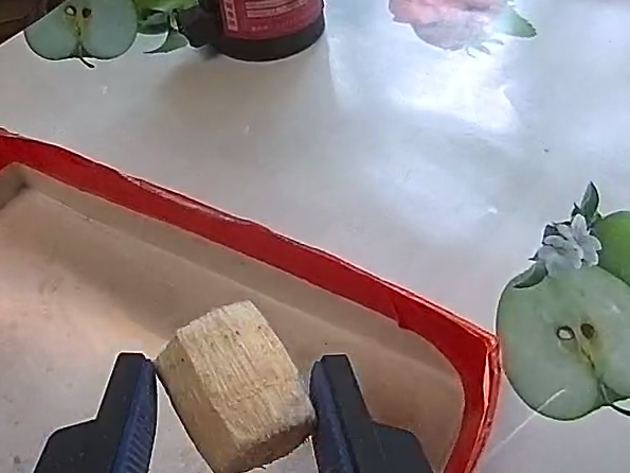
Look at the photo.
Find the pale chunk and give the pixel.
(238,401)
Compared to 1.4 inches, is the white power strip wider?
I don't see a white power strip.
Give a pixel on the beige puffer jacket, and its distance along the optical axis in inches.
The camera can't see the beige puffer jacket from here.
